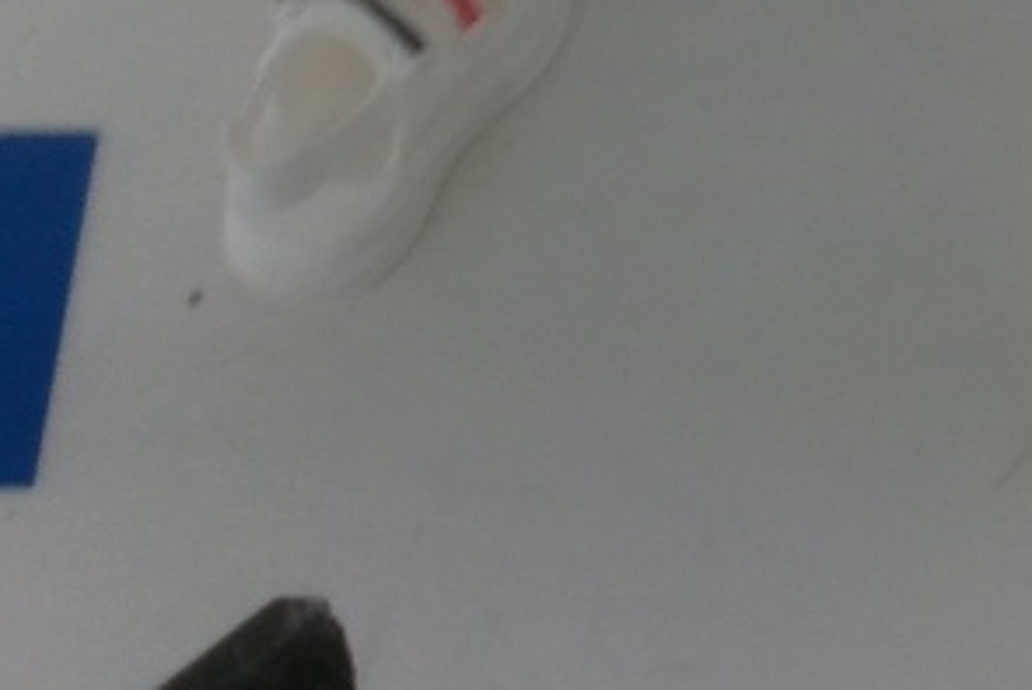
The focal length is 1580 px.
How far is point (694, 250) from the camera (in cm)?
42.1
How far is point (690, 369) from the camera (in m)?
0.406
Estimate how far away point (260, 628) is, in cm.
10.6
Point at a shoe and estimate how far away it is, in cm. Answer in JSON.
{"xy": [393, 131], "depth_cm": 41.8}
